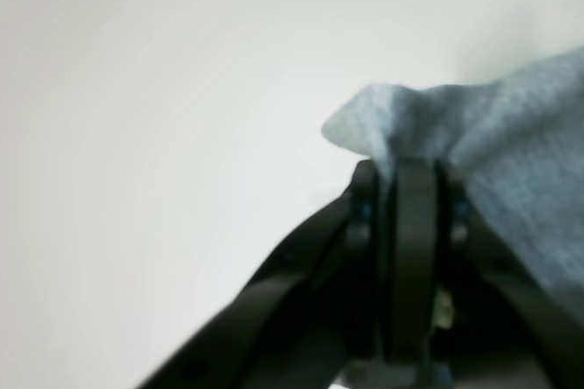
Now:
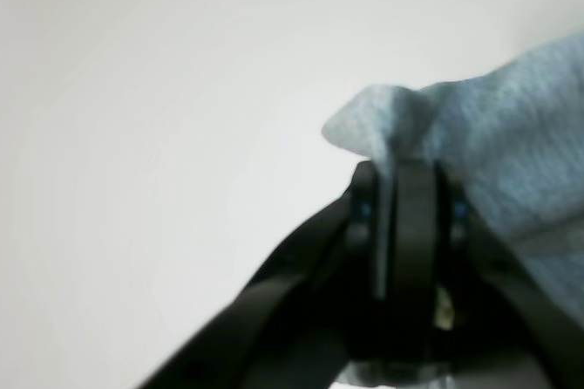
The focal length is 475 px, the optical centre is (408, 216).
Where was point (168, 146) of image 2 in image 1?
[130, 169]
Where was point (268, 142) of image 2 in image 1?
[254, 173]
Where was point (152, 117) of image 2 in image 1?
[112, 132]
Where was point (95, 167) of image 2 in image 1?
[38, 186]
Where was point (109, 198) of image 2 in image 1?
[54, 225]
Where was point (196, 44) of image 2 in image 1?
[169, 51]
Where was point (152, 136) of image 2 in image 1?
[110, 155]
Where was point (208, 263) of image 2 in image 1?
[175, 311]
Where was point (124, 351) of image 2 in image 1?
out of view
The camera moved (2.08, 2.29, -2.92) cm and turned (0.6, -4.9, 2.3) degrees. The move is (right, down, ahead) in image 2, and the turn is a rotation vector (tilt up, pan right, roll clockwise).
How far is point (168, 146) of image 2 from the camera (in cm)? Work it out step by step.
In image 1: (130, 169)
Lens distortion: small
Corrected for the turn = (130, 169) rotated by (-0.6, 4.9, -2.3) degrees = (181, 186)
Parallax in y = 186 - 146 = 40 px
Pixels from centre = 186 - 216 = -30 px
Depth = (focal length * move down - pixels from centre * move ahead) / parallax = (475 * 2.29 - (-30) * (-2.92)) / 40 = (1087.75 - 87.6) / 40 = 1000.15 / 40 = 25.0 cm
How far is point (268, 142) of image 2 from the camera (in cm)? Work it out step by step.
In image 1: (254, 173)
Lens distortion: small
Corrected for the turn = (254, 173) rotated by (-0.6, 4.9, -2.3) degrees = (296, 184)
Parallax in y = 184 - 142 = 42 px
Pixels from centre = 184 - 216 = -32 px
Depth = (focal length * move down - pixels from centre * move ahead) / parallax = (475 * 2.29 - (-32) * (-2.92)) / 42 = (1087.75 - 93.44) / 42 = 994.31 / 42 = 23.7 cm
